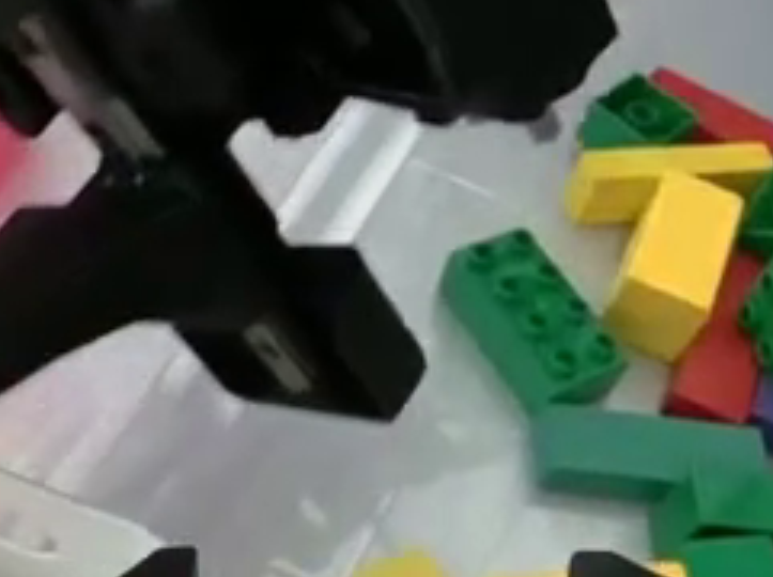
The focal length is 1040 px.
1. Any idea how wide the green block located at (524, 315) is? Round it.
4 centimeters
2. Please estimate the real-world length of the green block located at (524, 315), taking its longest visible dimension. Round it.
7 centimeters
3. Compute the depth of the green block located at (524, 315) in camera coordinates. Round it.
34 centimeters
